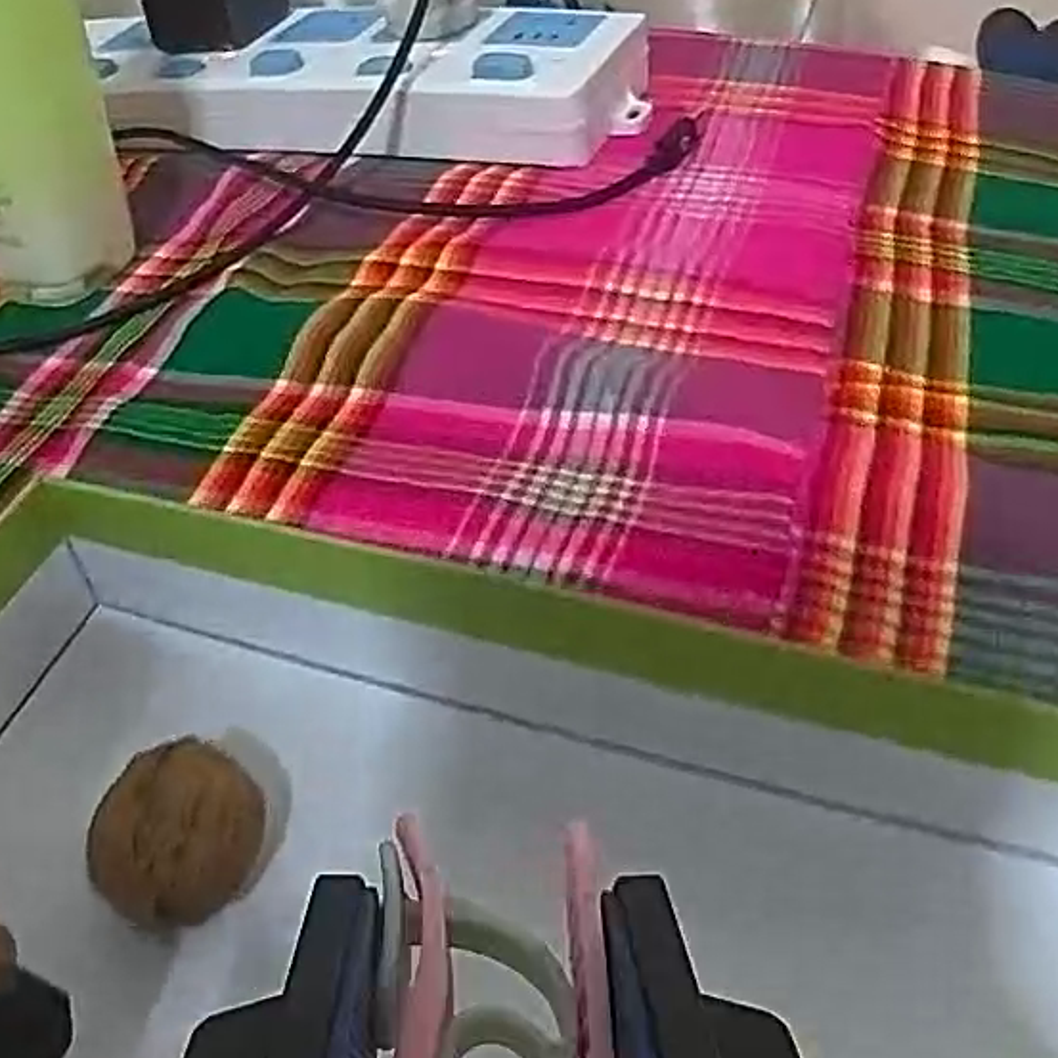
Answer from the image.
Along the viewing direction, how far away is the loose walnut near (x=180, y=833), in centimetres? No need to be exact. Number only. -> 17
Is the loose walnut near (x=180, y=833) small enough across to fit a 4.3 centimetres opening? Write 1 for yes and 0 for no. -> 1
